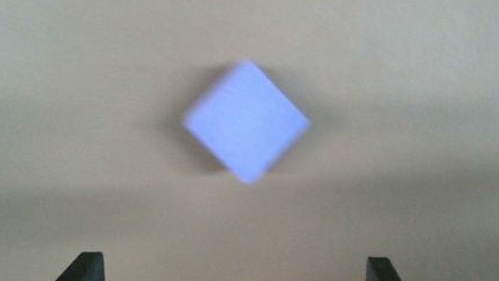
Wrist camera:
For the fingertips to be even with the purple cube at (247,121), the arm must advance 14 centimeters.
